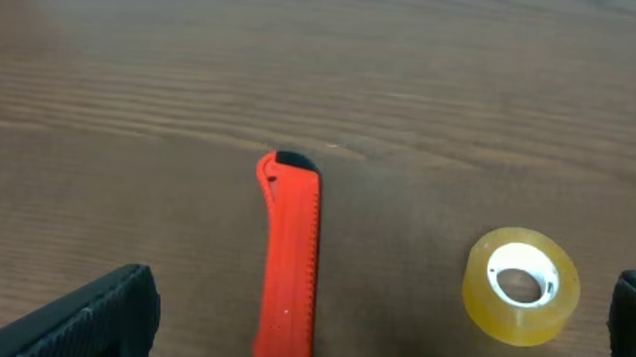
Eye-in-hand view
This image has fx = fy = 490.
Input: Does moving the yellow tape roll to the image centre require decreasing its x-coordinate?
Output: yes
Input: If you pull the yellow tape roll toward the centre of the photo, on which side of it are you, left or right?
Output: left
